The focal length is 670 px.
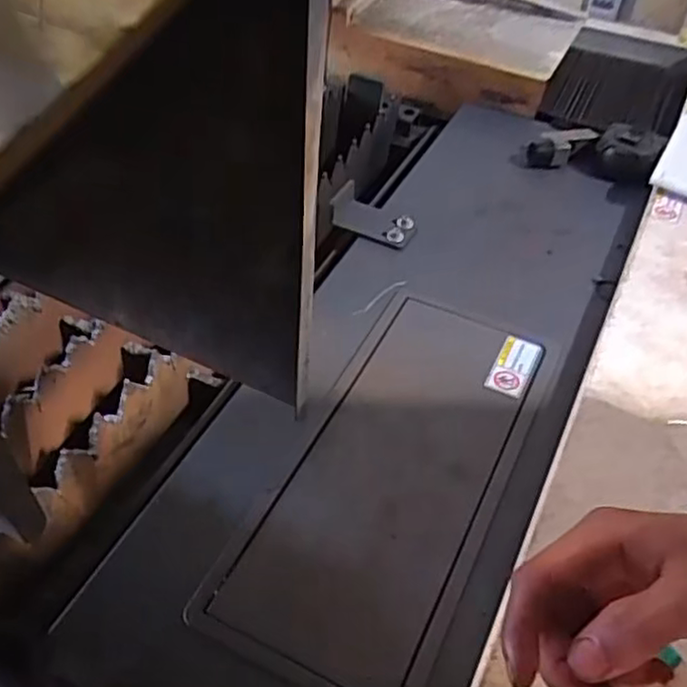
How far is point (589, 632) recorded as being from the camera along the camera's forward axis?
0.283 metres

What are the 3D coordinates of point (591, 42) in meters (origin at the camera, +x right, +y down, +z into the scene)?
(0.352, -0.426, 1.075)

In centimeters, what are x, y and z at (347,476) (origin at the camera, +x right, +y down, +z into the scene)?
(0.2, 10.2, 50.1)

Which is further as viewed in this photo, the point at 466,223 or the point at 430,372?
the point at 466,223

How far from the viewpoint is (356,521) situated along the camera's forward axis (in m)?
0.480

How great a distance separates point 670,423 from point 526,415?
0.107 meters

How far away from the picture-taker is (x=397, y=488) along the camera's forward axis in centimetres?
50.2

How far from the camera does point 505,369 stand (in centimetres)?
61.7

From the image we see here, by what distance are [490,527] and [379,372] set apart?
0.170 metres

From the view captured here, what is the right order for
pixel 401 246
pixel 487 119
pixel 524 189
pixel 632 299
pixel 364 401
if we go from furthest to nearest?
pixel 487 119 > pixel 524 189 > pixel 401 246 > pixel 632 299 > pixel 364 401

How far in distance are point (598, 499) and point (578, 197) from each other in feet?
1.419

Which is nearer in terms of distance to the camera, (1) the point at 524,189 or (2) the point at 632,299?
(2) the point at 632,299

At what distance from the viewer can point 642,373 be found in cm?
59.8

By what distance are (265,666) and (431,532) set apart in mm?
154

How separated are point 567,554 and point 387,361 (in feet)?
1.049

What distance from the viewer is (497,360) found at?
2.049 ft

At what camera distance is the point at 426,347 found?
631 millimetres

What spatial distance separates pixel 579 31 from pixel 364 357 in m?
0.715

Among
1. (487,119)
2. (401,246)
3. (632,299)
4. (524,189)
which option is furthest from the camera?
(487,119)

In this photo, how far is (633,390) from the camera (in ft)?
1.916

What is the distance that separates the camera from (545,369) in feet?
2.028

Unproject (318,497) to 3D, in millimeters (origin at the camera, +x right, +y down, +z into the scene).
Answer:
(-18, 115, 485)

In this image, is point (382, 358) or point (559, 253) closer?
point (382, 358)
